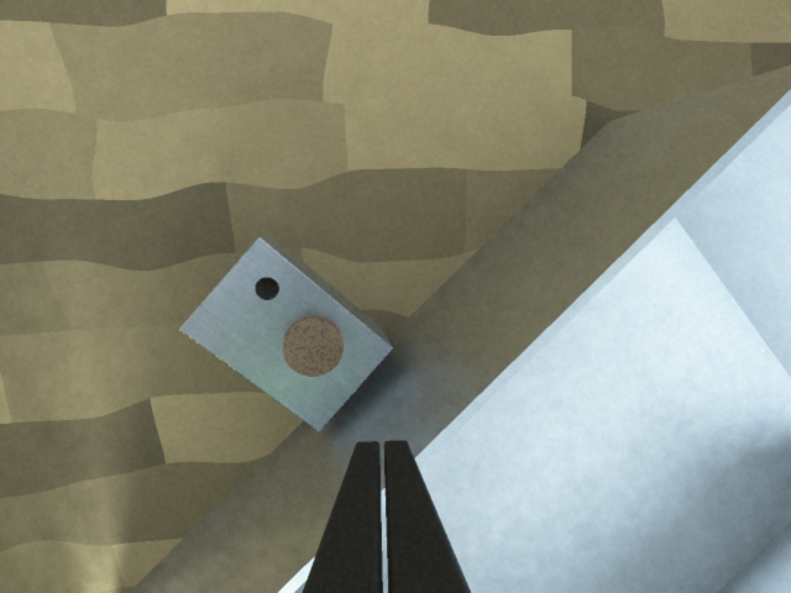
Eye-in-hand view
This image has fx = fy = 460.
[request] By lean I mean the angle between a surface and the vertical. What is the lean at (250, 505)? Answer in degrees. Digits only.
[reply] 0
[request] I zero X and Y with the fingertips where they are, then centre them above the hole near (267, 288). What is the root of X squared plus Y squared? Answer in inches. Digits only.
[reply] 2
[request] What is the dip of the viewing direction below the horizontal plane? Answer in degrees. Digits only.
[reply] 76
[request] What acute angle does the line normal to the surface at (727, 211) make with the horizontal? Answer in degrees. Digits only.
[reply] 0
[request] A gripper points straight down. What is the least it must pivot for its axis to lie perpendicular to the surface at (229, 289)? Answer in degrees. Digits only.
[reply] 0
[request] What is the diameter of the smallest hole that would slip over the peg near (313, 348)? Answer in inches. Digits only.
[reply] 1
